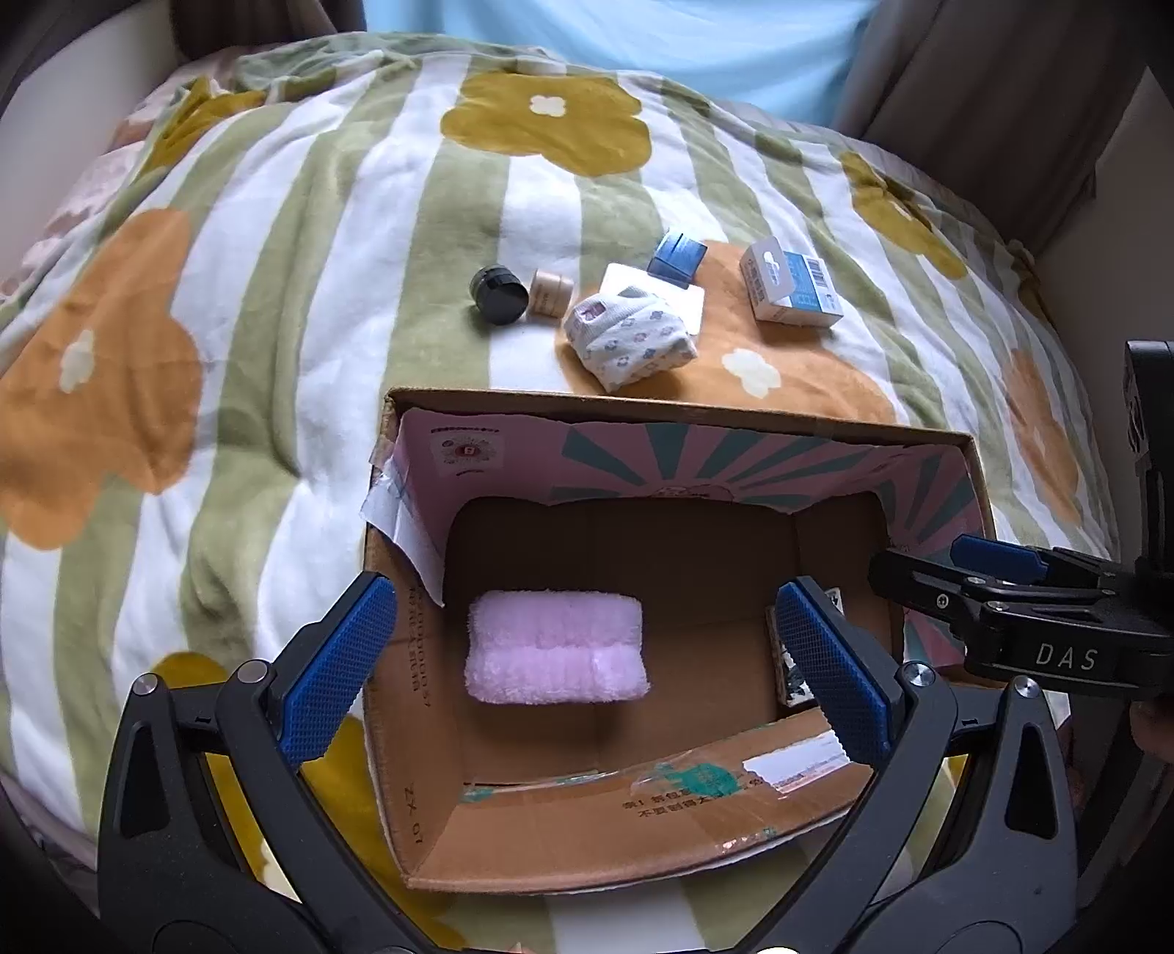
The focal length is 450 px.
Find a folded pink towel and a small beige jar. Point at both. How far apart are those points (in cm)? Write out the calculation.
Folded pink towel: at (558, 646), depth ~ 18.4 cm
Small beige jar: at (551, 292), depth ~ 31.1 cm
Offset across the image ~ 19.9 cm
Depth offset = 31.1 - 18.4 = 12.7 cm
Total distance = sqrt(offset across the image**2 + depth offset**2) = sqrt(19.9**2 + 12.7**2) = 23.6 cm
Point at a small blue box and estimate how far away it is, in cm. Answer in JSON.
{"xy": [677, 257], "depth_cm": 32.3}
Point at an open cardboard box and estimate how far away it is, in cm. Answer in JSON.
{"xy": [661, 426], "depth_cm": 17.4}
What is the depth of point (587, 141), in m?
0.42
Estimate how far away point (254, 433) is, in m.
0.25
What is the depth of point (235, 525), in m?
0.21
